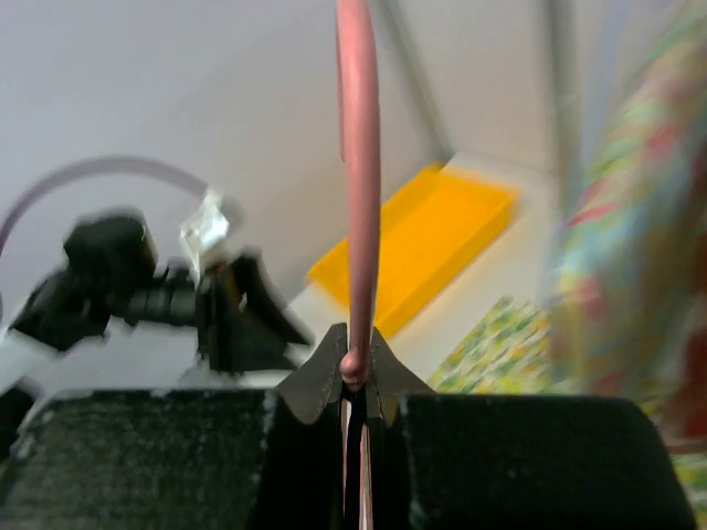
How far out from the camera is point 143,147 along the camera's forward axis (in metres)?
0.716

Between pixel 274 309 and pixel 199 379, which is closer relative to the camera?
pixel 274 309

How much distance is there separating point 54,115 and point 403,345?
649 millimetres

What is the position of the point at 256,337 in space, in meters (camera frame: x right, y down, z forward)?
(-0.100, 0.065, 0.415)

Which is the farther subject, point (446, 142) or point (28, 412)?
point (446, 142)

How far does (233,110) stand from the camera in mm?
771

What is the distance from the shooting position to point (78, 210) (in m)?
0.697

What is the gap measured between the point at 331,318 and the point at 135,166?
436 mm

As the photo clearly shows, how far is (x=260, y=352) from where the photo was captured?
0.416 m

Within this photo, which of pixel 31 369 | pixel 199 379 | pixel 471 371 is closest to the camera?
pixel 31 369

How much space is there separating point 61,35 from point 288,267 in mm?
569

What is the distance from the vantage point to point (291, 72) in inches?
31.39

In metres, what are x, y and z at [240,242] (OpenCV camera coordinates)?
(-0.248, -0.058, 0.882)

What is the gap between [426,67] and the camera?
90.3cm

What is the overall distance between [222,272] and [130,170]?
17.16 inches

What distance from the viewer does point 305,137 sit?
0.870m

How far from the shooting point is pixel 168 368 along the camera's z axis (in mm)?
913

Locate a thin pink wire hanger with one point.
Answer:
[356,166]
